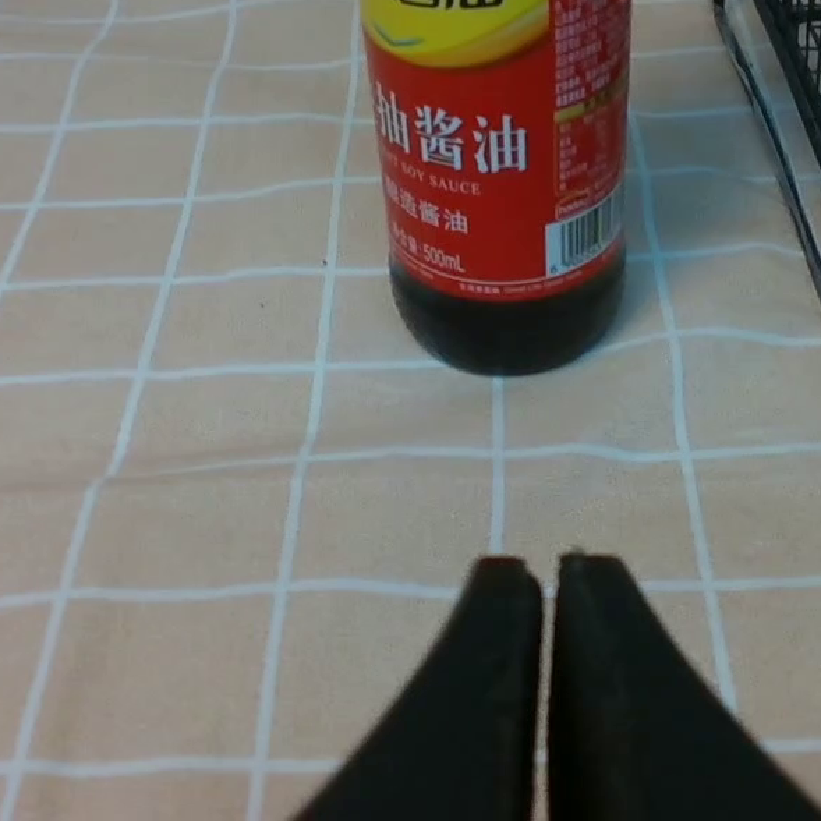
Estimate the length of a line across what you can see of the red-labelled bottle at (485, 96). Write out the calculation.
Physical size ≈ 5.9 cm
Opposite edges: (372, 96), (627, 96)
Apparent size = 627 − 372 = 255 px
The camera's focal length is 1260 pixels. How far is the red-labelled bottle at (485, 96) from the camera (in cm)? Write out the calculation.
Distance = focal length × physical size ÷ apparent size = 1260 × 5.9 ÷ 255 = 29.2 cm
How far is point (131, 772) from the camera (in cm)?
25.3
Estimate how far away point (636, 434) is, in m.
0.318
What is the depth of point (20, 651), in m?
0.275
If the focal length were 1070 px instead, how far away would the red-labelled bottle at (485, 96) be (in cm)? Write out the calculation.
Distance = focal length × physical size ÷ apparent size = 1070 × 5.9 ÷ 255 = 24.8 cm
